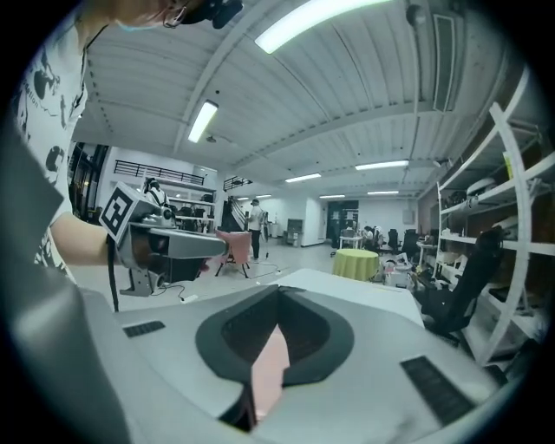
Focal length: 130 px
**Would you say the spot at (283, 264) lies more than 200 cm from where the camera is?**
yes

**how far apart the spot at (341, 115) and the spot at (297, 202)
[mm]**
4277

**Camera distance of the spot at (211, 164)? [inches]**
148.6

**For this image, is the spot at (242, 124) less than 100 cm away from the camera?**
no

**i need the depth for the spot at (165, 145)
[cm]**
267.7

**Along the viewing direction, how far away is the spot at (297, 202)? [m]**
5.901

